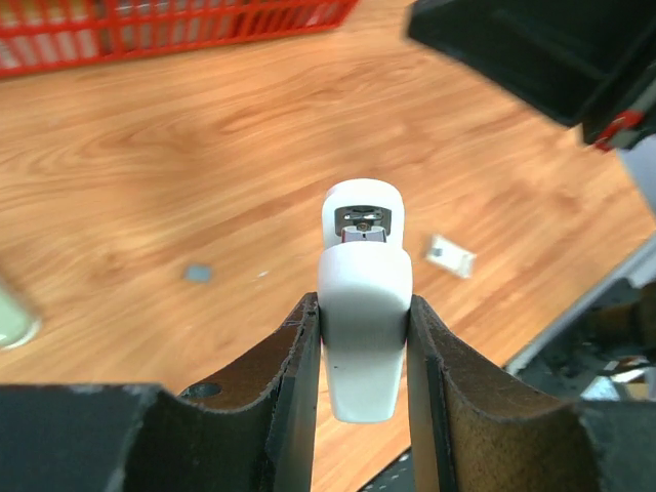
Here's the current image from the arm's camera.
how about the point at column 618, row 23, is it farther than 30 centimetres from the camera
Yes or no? no
